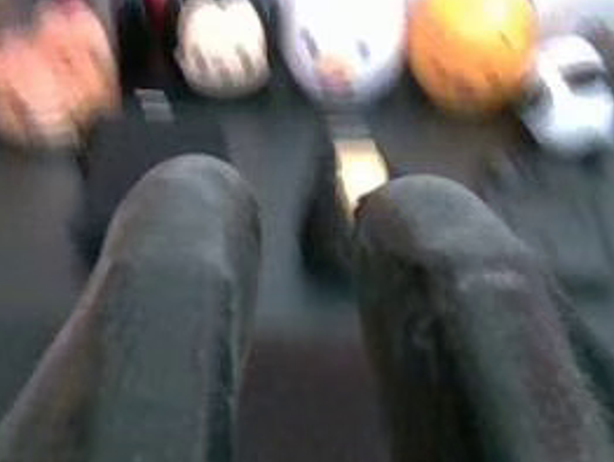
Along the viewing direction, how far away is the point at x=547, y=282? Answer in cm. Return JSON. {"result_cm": 7.5}
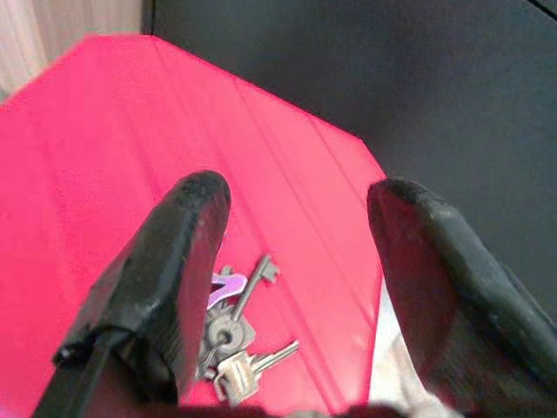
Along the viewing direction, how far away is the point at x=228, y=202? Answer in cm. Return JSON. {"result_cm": 9.6}
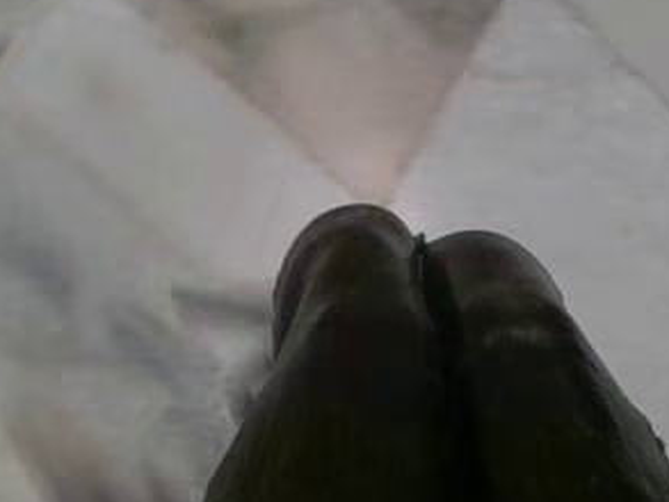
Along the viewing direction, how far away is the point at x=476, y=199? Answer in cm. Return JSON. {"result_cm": 66.9}
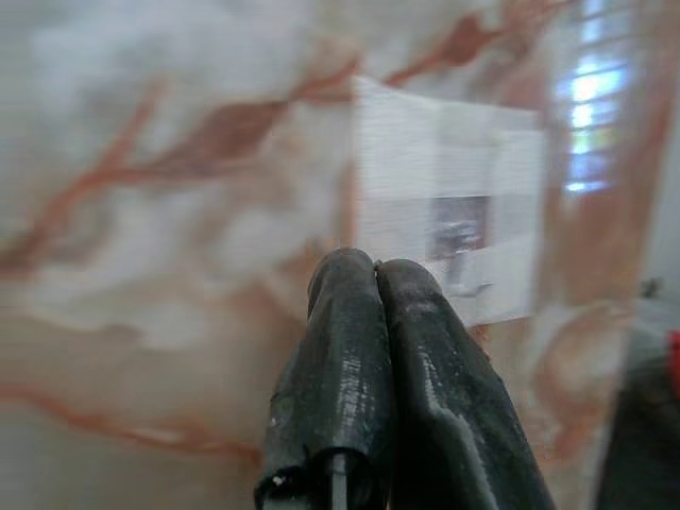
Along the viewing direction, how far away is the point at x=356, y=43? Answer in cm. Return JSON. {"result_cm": 12.1}
